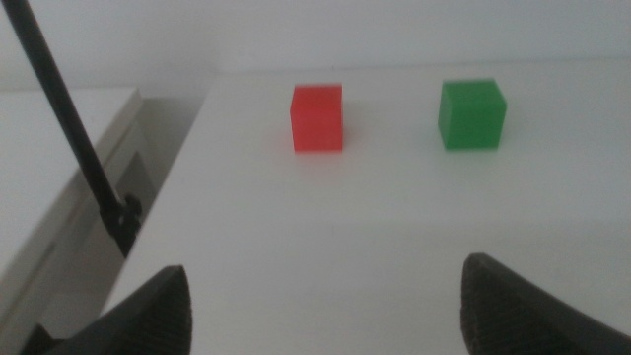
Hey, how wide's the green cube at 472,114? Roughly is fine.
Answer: The green cube at 472,114: about 62 mm.
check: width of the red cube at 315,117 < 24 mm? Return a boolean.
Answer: False
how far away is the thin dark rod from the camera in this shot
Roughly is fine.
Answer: The thin dark rod sits about 420 mm away.
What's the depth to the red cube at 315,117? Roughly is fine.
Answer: 428 mm from the camera.
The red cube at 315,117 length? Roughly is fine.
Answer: 72 mm.
